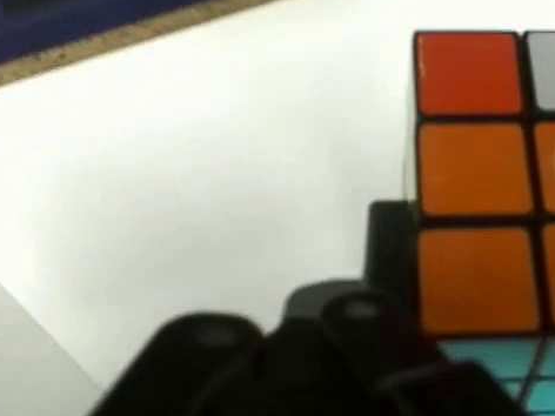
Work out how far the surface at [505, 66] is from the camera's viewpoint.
About 5.9 in
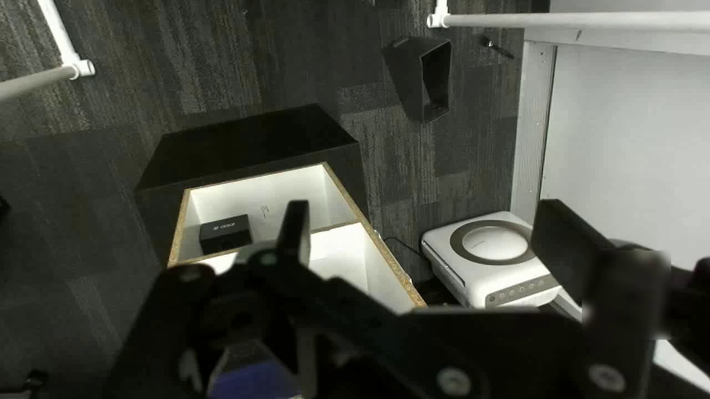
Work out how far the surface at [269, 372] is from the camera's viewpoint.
About 20.1 in
